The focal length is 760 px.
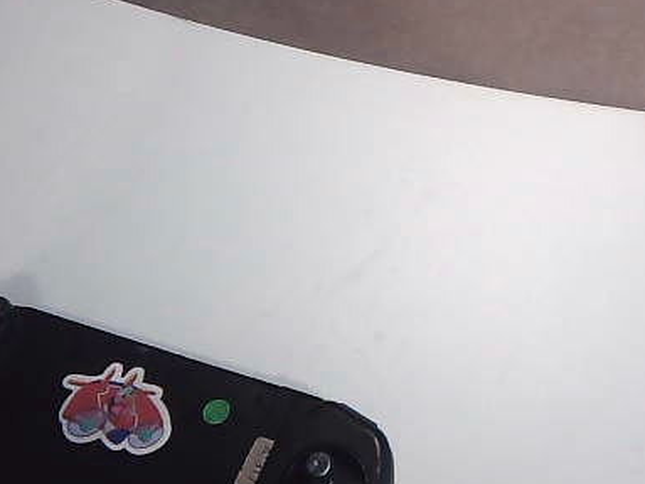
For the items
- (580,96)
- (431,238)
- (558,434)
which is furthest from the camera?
(580,96)

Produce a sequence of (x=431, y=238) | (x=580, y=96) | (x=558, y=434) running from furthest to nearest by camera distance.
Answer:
(x=580, y=96)
(x=431, y=238)
(x=558, y=434)

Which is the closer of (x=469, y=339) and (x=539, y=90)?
(x=469, y=339)

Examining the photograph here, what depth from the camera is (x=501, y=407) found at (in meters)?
0.310

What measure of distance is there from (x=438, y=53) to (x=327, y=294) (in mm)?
1196

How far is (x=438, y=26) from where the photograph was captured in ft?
4.909

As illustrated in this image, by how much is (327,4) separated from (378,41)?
156mm

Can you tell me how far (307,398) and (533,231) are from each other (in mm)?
132

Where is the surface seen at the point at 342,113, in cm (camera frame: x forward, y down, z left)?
(40.4, -6.8, -1.1)

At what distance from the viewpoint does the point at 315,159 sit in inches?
15.42

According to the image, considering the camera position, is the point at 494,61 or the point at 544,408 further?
the point at 494,61

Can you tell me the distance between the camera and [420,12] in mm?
1524

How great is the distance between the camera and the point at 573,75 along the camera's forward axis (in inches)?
54.33

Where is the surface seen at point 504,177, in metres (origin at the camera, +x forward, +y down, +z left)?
(0.367, -0.031, -0.089)

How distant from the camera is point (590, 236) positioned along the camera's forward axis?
0.342 meters

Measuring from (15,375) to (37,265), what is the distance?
75mm

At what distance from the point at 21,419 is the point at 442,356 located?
0.167 metres

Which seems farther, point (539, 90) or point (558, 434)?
point (539, 90)

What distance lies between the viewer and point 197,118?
0.418 metres

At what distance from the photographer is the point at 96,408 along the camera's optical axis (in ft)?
1.021

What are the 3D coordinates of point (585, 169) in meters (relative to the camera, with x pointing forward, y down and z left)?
(0.361, -0.035, -0.128)

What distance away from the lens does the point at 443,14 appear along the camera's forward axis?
151.1 centimetres

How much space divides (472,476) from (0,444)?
18.0 cm
